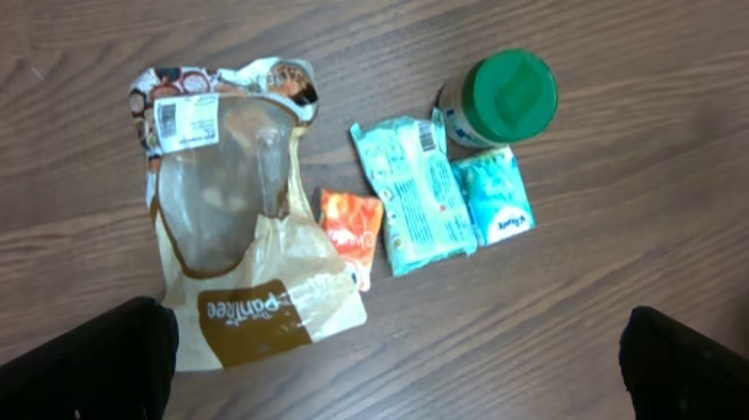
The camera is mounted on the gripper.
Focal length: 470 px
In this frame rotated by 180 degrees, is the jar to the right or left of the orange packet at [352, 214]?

Left.

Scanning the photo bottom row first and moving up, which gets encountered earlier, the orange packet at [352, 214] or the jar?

The orange packet.

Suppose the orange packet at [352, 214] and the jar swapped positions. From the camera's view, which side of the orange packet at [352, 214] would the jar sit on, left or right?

Left.

